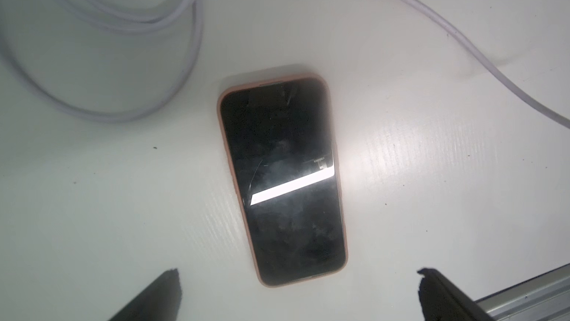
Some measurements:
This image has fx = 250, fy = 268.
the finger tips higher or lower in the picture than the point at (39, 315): higher
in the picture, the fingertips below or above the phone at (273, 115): below
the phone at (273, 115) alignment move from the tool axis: 1.6 cm left, 2.7 cm up
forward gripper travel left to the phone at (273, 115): 8.9 cm
